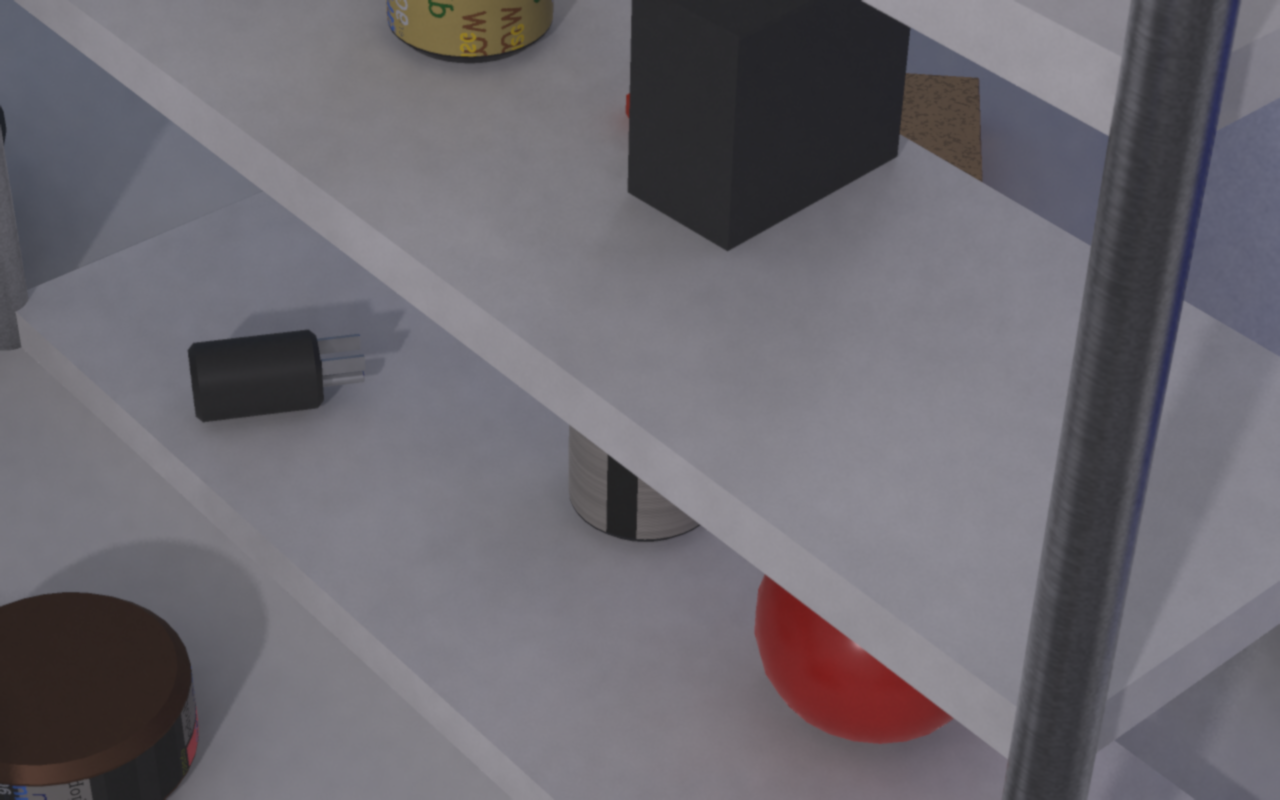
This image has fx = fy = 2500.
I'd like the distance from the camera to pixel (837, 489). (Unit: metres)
It's 0.627 metres away.
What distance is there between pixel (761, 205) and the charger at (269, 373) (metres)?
About 0.258 metres.
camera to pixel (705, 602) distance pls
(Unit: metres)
Roughly 0.843 metres.
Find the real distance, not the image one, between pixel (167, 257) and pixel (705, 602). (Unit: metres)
Estimated: 0.287 metres.
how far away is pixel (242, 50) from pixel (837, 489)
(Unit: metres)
Somewhere around 0.273 metres.
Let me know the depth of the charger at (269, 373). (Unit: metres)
Estimated at 0.898 metres.
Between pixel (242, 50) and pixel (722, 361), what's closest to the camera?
Pixel (722, 361), I think.
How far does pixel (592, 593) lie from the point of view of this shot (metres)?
Somewhere near 0.845 metres.
